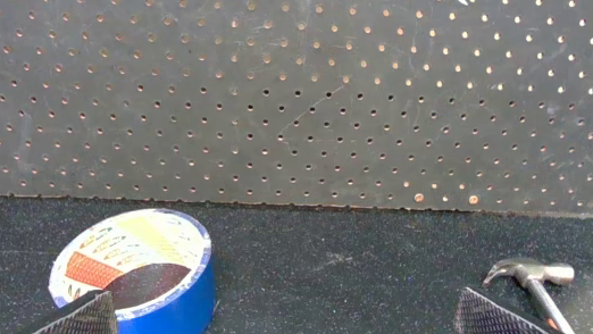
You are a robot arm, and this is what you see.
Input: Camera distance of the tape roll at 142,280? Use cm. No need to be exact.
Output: 26 centimetres.
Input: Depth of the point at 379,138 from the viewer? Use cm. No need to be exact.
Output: 32 centimetres.
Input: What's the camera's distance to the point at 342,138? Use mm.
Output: 320 millimetres.
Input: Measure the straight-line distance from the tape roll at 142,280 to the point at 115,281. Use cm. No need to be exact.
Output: 2 centimetres.
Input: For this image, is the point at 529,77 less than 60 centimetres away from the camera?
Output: Yep.
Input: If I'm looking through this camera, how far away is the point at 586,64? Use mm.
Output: 305 millimetres.
